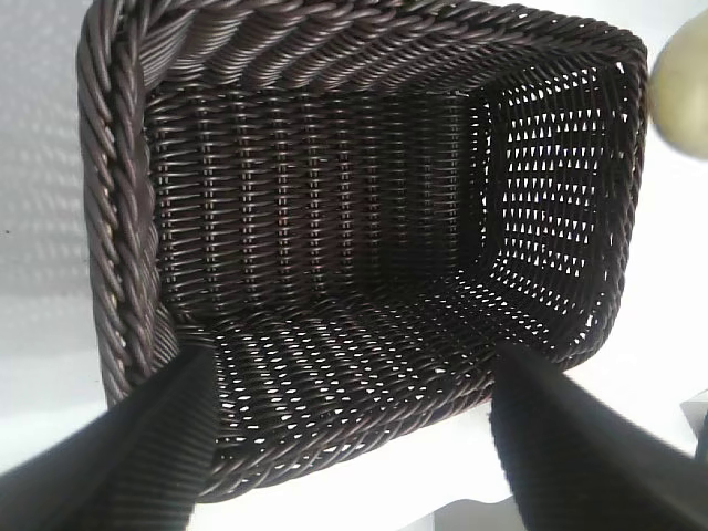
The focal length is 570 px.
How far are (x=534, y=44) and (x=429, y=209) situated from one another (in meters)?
0.13

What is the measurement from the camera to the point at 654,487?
0.07 meters

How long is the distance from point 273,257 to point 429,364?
102 mm

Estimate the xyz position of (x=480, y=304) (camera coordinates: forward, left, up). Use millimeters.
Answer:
(354, -74, -33)

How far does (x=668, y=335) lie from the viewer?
604mm

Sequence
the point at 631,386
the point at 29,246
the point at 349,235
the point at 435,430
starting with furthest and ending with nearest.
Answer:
the point at 631,386
the point at 435,430
the point at 349,235
the point at 29,246

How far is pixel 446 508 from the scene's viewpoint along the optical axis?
46.4cm

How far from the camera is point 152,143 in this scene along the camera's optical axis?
0.27 meters

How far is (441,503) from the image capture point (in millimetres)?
461

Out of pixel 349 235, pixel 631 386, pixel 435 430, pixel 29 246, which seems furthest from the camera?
pixel 631 386

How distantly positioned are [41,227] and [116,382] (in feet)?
0.36

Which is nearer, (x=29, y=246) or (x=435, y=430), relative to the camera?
(x=29, y=246)

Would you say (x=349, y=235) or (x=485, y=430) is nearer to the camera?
(x=349, y=235)

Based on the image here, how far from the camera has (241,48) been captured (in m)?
0.23

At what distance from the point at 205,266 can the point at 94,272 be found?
0.399 ft

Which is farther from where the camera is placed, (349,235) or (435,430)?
(435,430)

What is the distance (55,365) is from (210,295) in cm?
7.7

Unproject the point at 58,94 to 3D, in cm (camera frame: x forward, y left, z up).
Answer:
(24.9, 13.1, 6.7)

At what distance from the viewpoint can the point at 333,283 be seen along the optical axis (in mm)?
336

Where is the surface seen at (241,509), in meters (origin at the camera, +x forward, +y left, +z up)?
(0.352, 0.073, -0.158)

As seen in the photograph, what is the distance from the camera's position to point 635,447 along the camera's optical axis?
8.3cm

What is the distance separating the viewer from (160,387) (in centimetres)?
9.5

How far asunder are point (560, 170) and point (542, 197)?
0.066 feet
